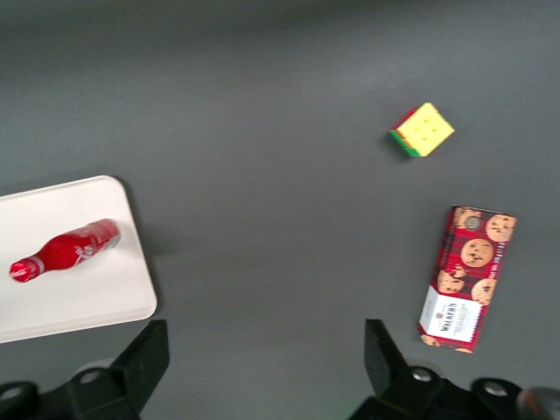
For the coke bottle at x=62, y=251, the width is 0.05 metres.
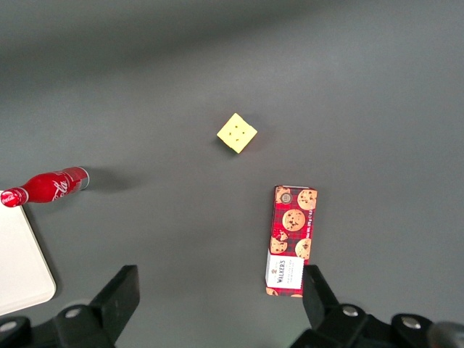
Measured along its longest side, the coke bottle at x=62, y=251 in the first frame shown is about 0.18 metres.
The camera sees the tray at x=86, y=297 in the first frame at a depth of 0.62 metres.
